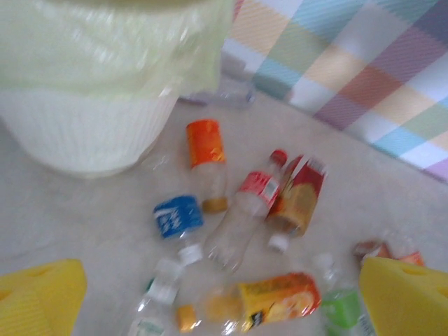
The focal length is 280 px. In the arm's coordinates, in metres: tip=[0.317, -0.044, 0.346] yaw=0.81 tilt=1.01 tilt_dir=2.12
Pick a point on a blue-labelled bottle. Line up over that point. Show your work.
Blue-labelled bottle: at (177, 217)
Going straight down, the gripper lands at: (125, 307)
Gap right in the picture ≈ 0.045 m
Gap up in the picture ≈ 0.108 m
Picture right, in the arm's axes = (cos(yaw), sin(yaw)) = (cos(0.81), sin(0.81)) = (0.689, 0.724)
Picture up, in the arm's axes = (-sin(yaw), cos(yaw)) = (-0.724, 0.689)
Move = gap right × picture right + gap up × picture up = 0.045 × (0.689, 0.724) + 0.108 × (-0.724, 0.689) = (-0.047, 0.107) m
Goal = tip + move = (0.317, -0.044) + (-0.047, 0.107) = (0.270, 0.063) m
Length of the move = √((-0.047)² + 0.107²) = 0.117 m
Lined up to begin with (within 0.02 m)? 0.117 ≥ 0.02, so no
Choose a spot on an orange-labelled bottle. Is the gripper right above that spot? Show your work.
Orange-labelled bottle: at (206, 150)
Going straight down, the gripper lands at: (125, 307)
Gap right in the picture ≈ 0.084 m
Gap up in the picture ≈ 0.221 m
Picture right, in the arm's axes = (cos(yaw), sin(yaw)) = (cos(0.81), sin(0.81)) = (0.689, 0.724)
Picture up, in the arm's axes = (-sin(yaw), cos(yaw)) = (-0.724, 0.689)
Move = gap right × picture right + gap up × picture up = 0.084 × (0.689, 0.724) + 0.221 × (-0.724, 0.689) = (-0.102, 0.213) m
Goal = tip + move = (0.317, -0.044) + (-0.102, 0.213) = (0.215, 0.169) m
Length of the move = √((-0.102)² + 0.213²) = 0.236 m
Lined up (within 0.02 m)? 0.236 ≥ 0.02, so no
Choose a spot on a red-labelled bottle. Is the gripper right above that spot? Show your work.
Red-labelled bottle: at (245, 217)
Going straight down, the gripper lands at: (125, 307)
Gap right in the picture ≈ 0.158 m
Gap up in the picture ≈ 0.128 m
Picture right, in the arm's axes = (cos(yaw), sin(yaw)) = (cos(0.81), sin(0.81)) = (0.689, 0.724)
Picture up, in the arm's axes = (-sin(yaw), cos(yaw)) = (-0.724, 0.689)
Move = gap right × picture right + gap up × picture up = 0.158 × (0.689, 0.724) + 0.128 × (-0.724, 0.689) = (0.016, 0.203) m
Goal = tip + move = (0.317, -0.044) + (0.016, 0.203) = (0.333, 0.159) m
Length of the move = √(0.016² + 0.203²) = 0.204 m
Lined up (within 0.02 m)? 0.204 ≥ 0.02, so no
